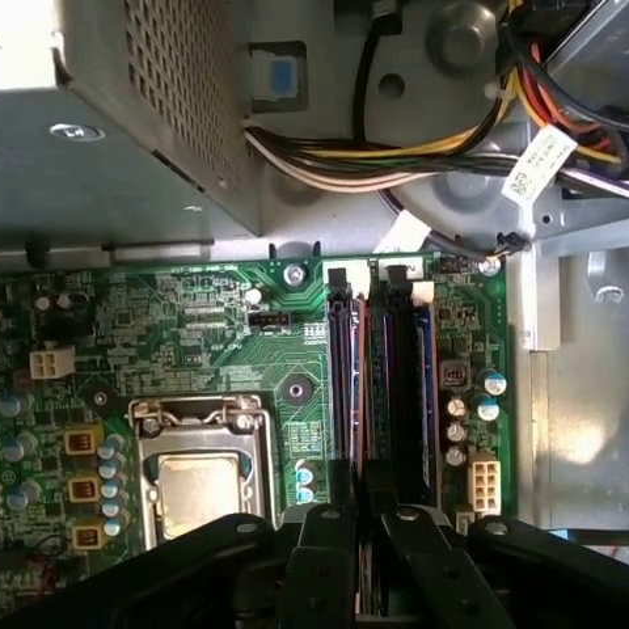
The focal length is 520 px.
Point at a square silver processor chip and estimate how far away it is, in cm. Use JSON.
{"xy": [199, 484], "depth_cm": 19.4}
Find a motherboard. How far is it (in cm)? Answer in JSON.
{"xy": [91, 413], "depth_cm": 19.7}
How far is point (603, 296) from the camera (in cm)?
20.8
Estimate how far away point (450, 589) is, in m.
0.083
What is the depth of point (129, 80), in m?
0.068
